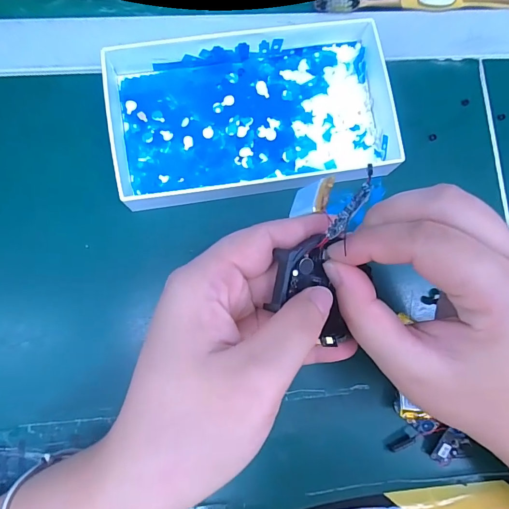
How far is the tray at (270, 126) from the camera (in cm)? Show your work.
Opposite edges: (108, 132), (391, 90)
Physical size ≈ 18.7 cm
Size in pixels = sqrt((391 - 108)^2 + (132 - 90)^2) = 286 px
Focal length ≈ 380 px
Depth = focal length * physical size / size in pixels = 380 * 18.7 / 286 = 24.8 cm
